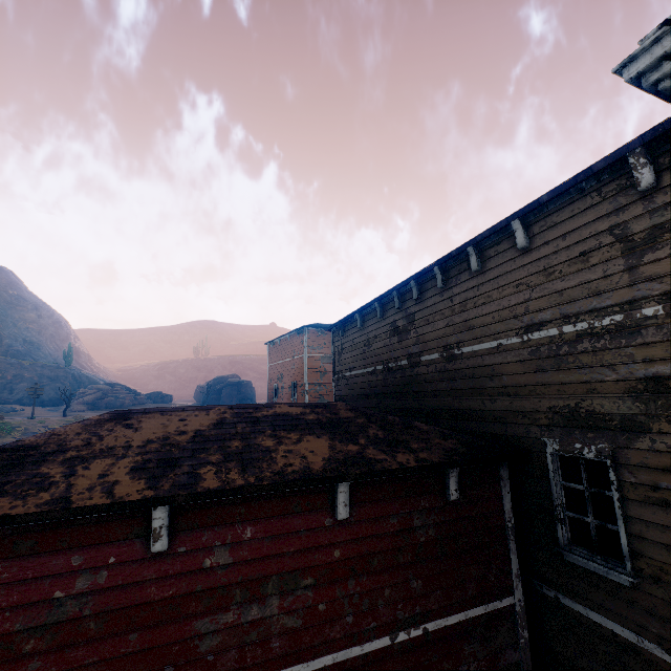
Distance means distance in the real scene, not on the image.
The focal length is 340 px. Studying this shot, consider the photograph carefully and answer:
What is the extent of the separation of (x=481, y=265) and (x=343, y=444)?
14.8ft

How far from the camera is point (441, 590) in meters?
4.71

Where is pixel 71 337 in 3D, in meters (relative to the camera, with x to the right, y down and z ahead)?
(-58.60, 0.35, 74.56)

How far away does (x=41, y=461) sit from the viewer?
3902 millimetres

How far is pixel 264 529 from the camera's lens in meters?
4.04

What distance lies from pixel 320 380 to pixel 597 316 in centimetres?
2121

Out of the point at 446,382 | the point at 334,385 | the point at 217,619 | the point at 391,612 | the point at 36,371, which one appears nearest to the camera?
the point at 217,619

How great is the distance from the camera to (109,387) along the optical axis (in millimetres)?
49281

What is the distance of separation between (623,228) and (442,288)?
12.0 feet

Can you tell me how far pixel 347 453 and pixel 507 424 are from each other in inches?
127

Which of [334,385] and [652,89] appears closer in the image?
[652,89]

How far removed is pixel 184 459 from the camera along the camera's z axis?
423 cm

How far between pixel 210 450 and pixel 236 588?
1.61 metres

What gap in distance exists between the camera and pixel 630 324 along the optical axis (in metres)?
4.36

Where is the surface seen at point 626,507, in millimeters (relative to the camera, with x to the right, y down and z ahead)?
(3760, 2229, 4336)

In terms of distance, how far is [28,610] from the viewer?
319cm

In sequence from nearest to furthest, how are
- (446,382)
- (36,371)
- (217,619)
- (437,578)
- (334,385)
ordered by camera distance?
(217,619)
(437,578)
(446,382)
(334,385)
(36,371)

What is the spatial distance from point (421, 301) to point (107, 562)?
25.0 feet

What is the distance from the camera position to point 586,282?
4.89 metres

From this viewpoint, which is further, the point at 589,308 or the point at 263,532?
the point at 589,308

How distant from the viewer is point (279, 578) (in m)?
4.01

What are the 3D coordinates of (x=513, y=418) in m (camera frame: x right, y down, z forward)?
(3.16, 1.48, 5.97)

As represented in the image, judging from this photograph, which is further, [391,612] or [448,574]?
[448,574]
